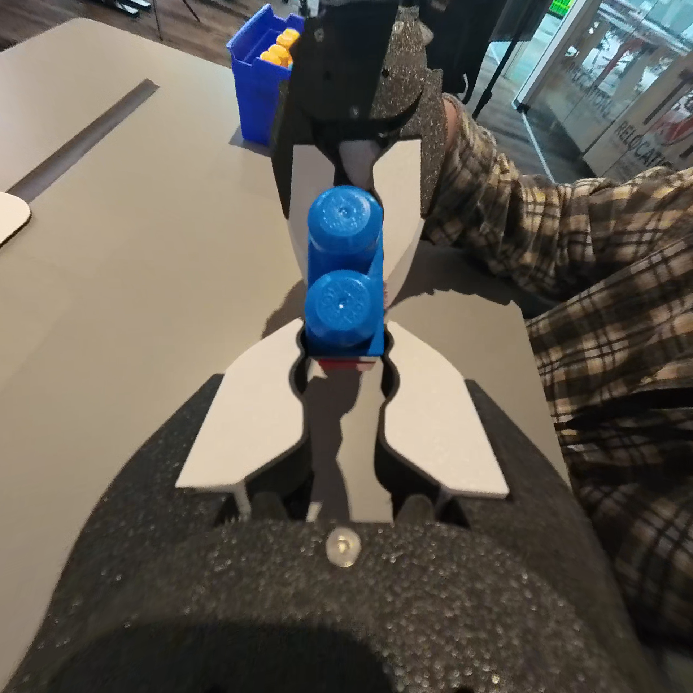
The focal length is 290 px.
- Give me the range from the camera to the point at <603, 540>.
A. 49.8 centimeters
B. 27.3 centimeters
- B
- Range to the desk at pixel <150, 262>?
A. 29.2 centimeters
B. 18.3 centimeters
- A
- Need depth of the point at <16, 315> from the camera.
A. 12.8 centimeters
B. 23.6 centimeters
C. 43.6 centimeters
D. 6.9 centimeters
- B
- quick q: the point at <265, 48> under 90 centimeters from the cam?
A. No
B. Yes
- B
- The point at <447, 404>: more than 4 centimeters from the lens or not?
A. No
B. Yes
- B
